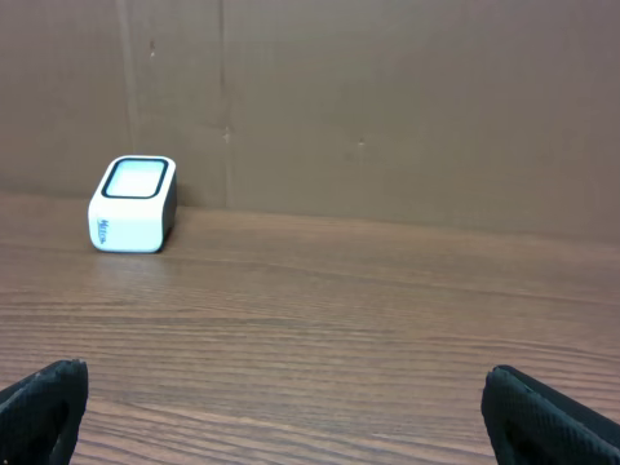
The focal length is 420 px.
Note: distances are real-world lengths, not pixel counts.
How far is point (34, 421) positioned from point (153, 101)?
0.586 m

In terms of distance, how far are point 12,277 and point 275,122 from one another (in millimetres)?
376

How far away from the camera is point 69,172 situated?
64.8cm

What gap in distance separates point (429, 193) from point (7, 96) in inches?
25.53

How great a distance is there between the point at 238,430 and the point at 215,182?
413 mm

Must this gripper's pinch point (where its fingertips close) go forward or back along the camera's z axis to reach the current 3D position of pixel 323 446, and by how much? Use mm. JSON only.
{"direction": "forward", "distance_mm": 190}

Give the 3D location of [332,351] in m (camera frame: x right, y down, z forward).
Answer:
(0.019, 0.105, 0.371)

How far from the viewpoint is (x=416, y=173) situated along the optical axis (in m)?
0.598

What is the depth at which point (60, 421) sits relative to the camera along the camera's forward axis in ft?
0.274

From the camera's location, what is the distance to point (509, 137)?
56.8cm

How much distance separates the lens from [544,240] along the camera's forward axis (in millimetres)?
605

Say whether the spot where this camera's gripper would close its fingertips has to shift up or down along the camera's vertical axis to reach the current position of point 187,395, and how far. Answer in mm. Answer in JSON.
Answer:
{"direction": "down", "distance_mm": 90}

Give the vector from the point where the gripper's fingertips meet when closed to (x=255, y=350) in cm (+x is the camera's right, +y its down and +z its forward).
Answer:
(-4.2, 6.9, 27.1)

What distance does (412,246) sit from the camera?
0.564 meters

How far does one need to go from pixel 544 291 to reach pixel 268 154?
0.389 metres

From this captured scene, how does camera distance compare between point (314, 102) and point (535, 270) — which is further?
point (314, 102)

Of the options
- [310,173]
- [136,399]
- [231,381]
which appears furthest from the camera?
[310,173]

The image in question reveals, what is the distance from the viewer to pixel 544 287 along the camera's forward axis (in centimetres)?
49.2

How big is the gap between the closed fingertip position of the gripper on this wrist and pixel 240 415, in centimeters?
23.4

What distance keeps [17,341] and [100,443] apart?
14.9cm

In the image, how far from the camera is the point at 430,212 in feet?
2.038

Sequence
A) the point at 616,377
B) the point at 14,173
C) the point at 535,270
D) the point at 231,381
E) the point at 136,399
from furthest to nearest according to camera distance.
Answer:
the point at 14,173
the point at 535,270
the point at 616,377
the point at 231,381
the point at 136,399

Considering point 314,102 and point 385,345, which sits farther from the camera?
point 314,102

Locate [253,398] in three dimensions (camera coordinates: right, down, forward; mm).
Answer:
(-43, 127, 318)

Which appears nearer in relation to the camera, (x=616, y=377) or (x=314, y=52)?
(x=616, y=377)

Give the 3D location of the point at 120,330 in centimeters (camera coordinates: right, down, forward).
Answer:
(-17.5, 9.0, 37.6)

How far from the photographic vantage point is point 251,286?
0.456 m
